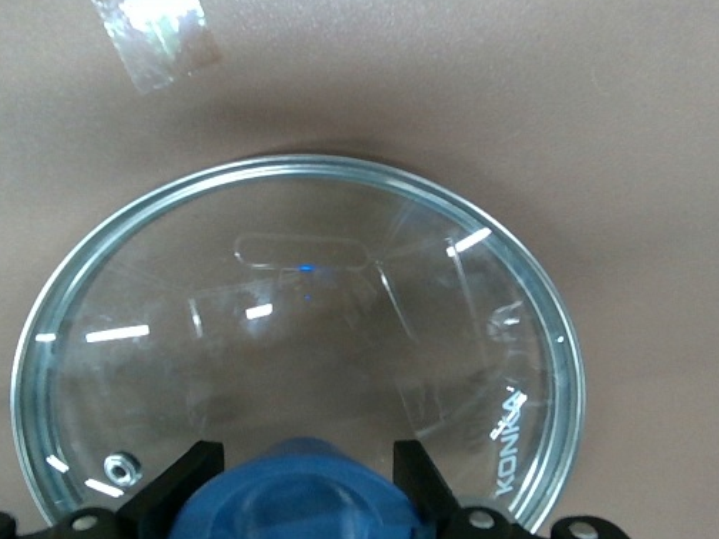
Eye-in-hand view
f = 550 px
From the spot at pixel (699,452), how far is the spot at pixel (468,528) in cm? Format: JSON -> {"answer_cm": 14.0}
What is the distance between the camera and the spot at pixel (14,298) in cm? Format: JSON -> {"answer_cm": 15.9}
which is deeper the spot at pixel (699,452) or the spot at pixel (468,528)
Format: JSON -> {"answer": "spot at pixel (699,452)"}
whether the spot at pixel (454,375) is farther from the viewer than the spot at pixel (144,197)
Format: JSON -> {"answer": true}
